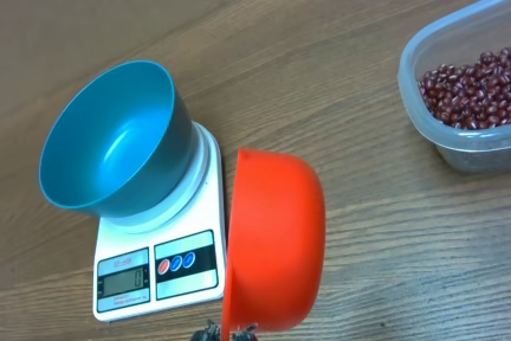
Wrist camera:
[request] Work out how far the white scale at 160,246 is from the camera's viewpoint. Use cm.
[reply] 38.2 cm
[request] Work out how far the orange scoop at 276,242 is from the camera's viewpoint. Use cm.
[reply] 9.9 cm
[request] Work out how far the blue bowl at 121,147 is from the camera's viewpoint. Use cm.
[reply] 44.3 cm
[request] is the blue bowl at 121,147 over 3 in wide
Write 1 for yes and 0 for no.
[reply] 1
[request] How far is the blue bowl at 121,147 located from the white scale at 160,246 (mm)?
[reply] 138 mm
